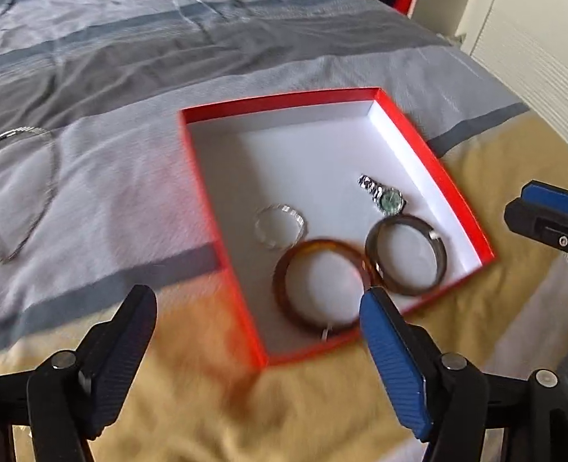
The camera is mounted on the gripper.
In this picture, how far from the camera is the surface at [474, 169] in cm? Leave out the unit.
Answer: 34.1
What's the depth of the surface at [190, 295] in this frame in cm? Leave out the unit.
Answer: 22.2
What distance separates the surface at [339, 329] from the camera in cm? Leave out the unit.
Answer: 22.7
When you look at this picture and think about how far things are from the camera, which would you say is nearer, the surface at [43, 72] or the surface at [409, 244]?
Answer: surface at [409, 244]
How far away does the surface at [481, 187] sit from the point where this was shot in cm? Leave out the unit.
Answer: 32.7
